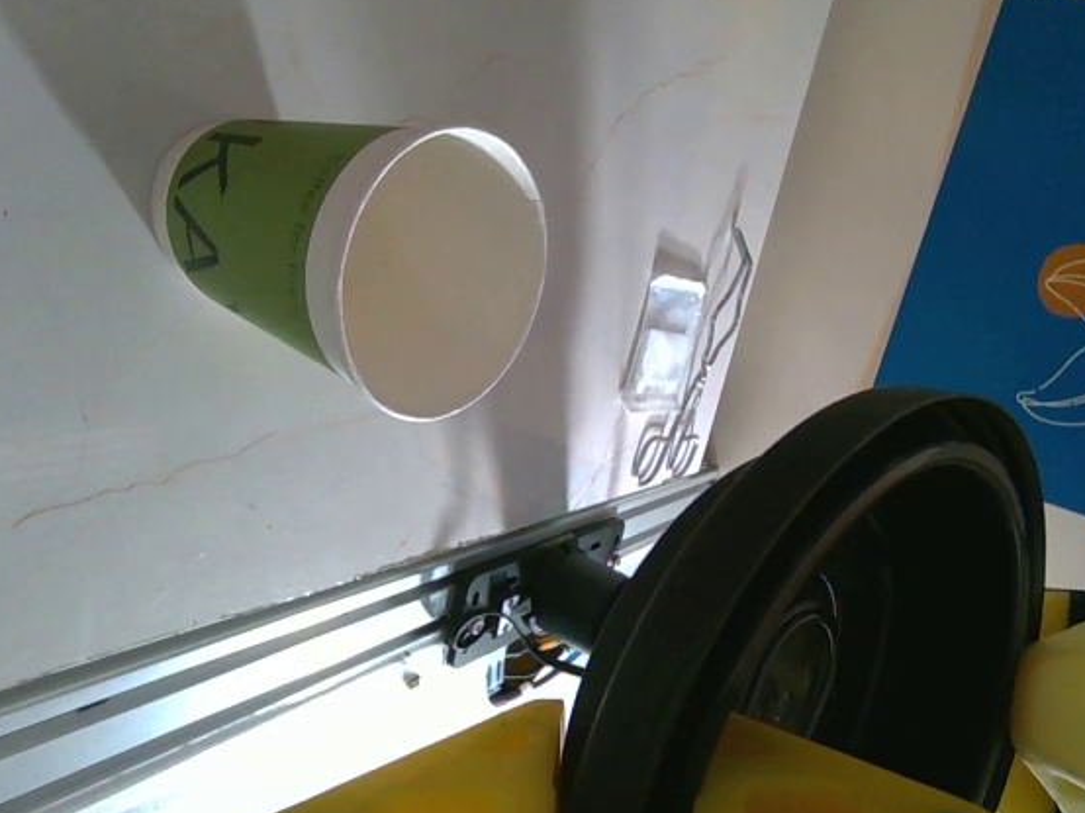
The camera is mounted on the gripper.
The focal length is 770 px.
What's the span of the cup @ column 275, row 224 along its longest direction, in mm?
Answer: 119 mm
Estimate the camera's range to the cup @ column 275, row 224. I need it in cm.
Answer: 21.0 cm
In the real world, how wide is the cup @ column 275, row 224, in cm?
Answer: 7.1 cm
